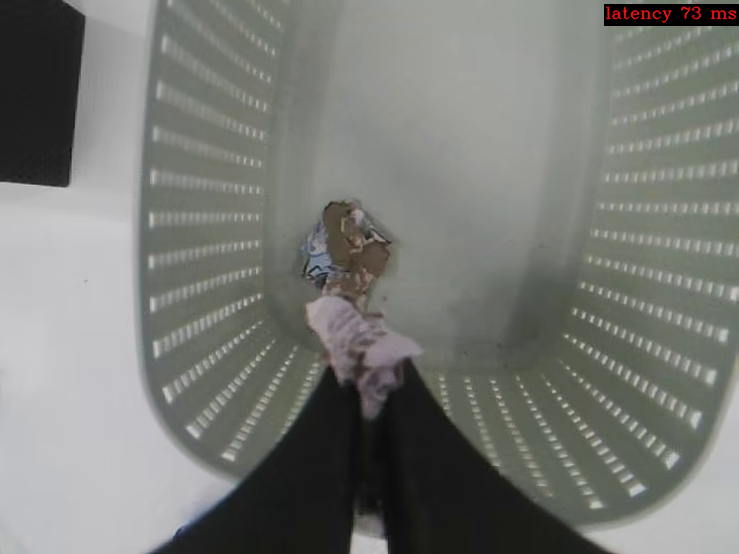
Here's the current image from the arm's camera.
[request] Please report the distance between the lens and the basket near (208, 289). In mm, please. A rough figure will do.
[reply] Approx. 183mm.
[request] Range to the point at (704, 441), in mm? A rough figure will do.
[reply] Approx. 141mm.
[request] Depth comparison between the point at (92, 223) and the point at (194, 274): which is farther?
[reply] The point at (92, 223).
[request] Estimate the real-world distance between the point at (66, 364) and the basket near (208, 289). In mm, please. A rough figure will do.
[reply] Approx. 99mm.
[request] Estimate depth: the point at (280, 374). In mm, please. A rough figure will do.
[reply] Approx. 203mm.
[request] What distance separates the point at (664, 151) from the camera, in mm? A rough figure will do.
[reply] Approx. 187mm.
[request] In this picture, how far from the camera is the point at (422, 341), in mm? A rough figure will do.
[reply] Approx. 231mm.
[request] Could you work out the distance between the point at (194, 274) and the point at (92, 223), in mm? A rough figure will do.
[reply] Approx. 87mm.
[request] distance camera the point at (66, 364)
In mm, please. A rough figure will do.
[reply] Approx. 237mm.
